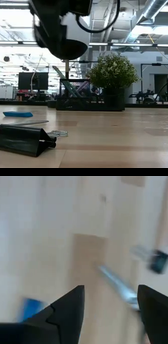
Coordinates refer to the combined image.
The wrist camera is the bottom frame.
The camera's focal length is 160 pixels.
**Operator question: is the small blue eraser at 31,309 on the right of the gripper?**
No

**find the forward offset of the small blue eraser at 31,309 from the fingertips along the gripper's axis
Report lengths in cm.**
7.6

